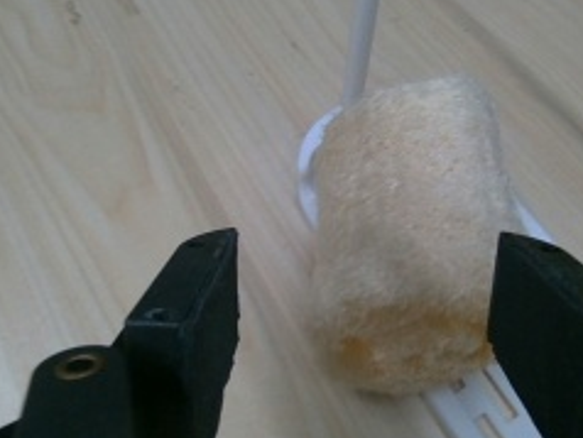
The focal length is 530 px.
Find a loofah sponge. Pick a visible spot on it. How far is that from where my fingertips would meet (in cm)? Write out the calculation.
Where the fingertips would meet: pixel (354, 260), depth ≈ 11.2 cm
Loofah sponge: pixel (412, 179), depth ≈ 14.3 cm
Ahead = object depth - fingertip depth = 14.3 - 11.2 = 3.1 cm
Right of the fingertips ≈ 1.8 cm
Down from the fingertips ≈ -2.0 cm
Distance = √(ahead² + right² + down²) = √(3.1² + 1.8² + (-2.0)²) = 4.1 cm
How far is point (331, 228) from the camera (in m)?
0.155
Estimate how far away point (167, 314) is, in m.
0.072
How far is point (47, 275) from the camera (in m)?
0.190
